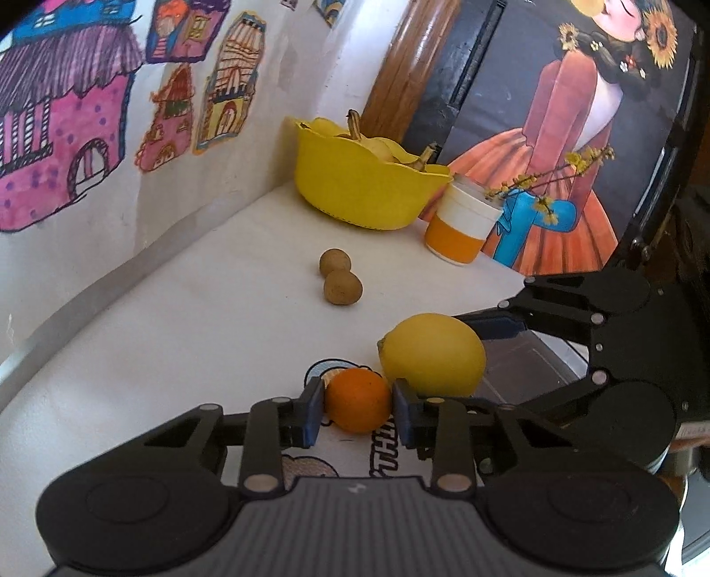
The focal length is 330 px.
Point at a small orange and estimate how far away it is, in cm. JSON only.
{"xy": [357, 401], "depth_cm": 14.4}
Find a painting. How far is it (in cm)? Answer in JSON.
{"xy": [568, 133], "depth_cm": 58.6}
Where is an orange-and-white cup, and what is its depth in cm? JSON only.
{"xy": [462, 227], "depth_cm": 38.4}
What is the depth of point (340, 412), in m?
0.15
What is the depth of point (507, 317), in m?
0.18
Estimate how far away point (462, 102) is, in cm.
59.0
